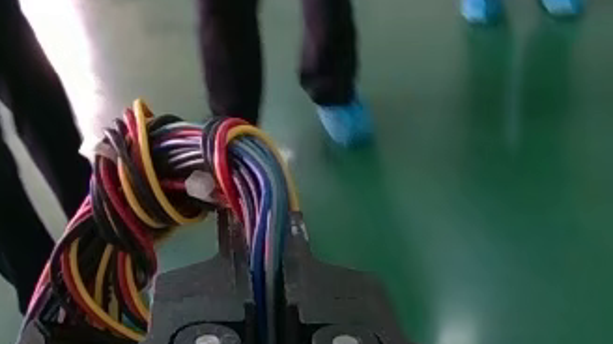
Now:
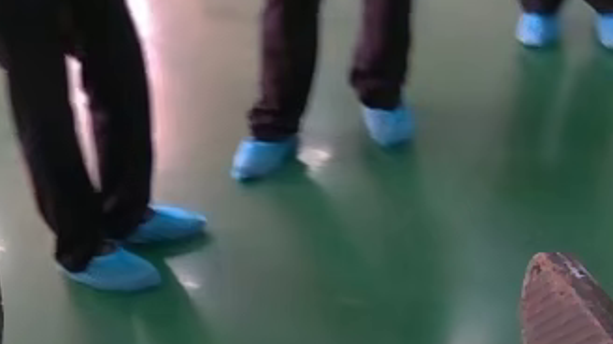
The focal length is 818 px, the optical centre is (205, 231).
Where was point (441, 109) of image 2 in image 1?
[396, 98]
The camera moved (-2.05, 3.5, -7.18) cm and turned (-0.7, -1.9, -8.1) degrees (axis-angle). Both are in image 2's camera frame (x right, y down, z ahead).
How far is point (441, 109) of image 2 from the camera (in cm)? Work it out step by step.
Same point in image 1: (396, 98)
Lens distortion: small
Corrected for the turn = (396, 98) rotated by (0.7, 1.9, 8.1) degrees = (443, 117)
Shift in y = 117 - 109 = 8 px, too small to triangulate
Estimated depth ~ 238.1 cm
